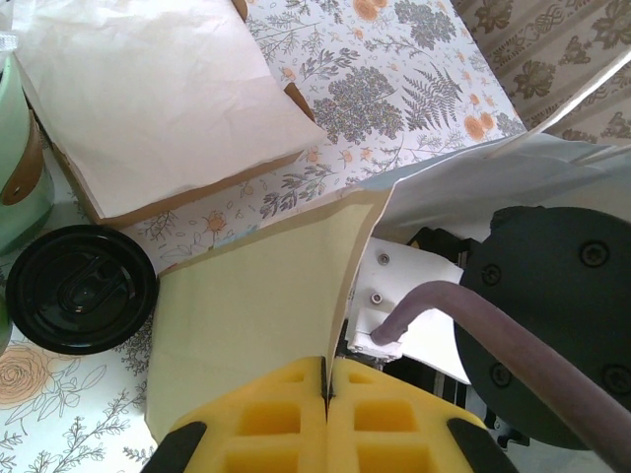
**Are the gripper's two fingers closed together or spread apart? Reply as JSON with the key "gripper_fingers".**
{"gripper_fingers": "closed together"}

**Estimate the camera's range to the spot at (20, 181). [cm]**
Approximately 21.7 cm.

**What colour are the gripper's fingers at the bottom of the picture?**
The gripper's fingers are yellow.

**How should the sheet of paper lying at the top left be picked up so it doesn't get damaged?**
Gently by an edge, without creasing it.

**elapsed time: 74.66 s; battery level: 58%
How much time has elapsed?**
74.66 s

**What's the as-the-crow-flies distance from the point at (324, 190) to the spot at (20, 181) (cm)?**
Approximately 27.5 cm.

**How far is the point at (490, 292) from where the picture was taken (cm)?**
I'd estimate 10.5 cm.

